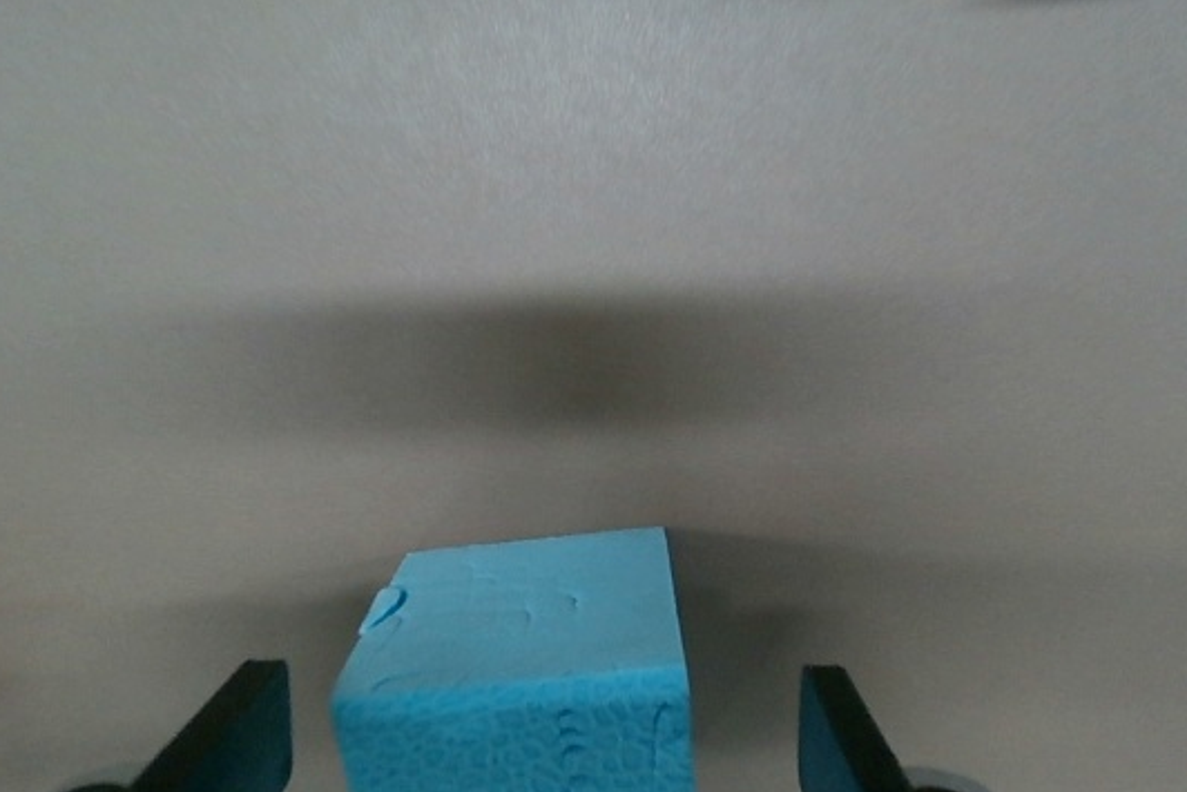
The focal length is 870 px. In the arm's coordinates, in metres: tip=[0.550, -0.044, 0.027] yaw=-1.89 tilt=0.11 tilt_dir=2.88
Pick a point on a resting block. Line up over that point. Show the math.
Resting block: at (514, 692)
Going straight down, the gripper lands at: (548, 684)
Offset right in the picture ≈ -0.003 m
Offset up in the picture ≈ 0.014 m
Picture right, in the arm's axes = (cos(yaw), sin(yaw)) = (cos(-1.89), sin(-1.89)) = (-0.314, -0.949)
Picture up, in the arm's axes = (-sin(yaw), cos(yaw)) = (0.949, -0.314)
Move = offset right × picture right + offset up × picture up = -0.003 × (-0.314, -0.949) + 0.014 × (0.949, -0.314) = (0.014, -0.002) m
Goal = tip + move = (0.550, -0.044) + (0.014, -0.002) = (0.564, -0.046) m
Length of the move = √(0.014² + (-0.002)²) = 0.014 m
Lined up to begin with (within 0.02 m)? 0.014 < 0.02, so yes
